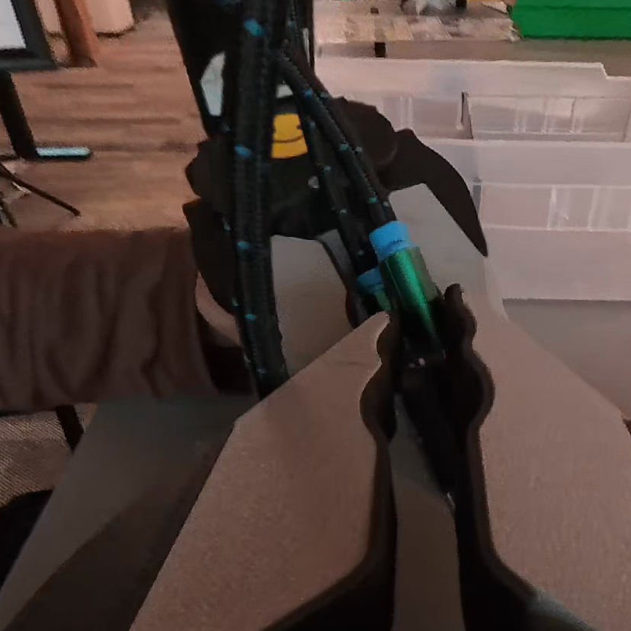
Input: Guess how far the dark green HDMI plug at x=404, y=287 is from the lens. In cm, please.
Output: about 13.9 cm
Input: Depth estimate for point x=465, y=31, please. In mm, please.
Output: about 1248 mm
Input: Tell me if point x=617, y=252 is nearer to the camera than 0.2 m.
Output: no
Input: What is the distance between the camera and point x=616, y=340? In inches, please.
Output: about 13.1 in
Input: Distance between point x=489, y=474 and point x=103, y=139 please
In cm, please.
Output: about 363.6 cm
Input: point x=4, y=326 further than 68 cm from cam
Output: no
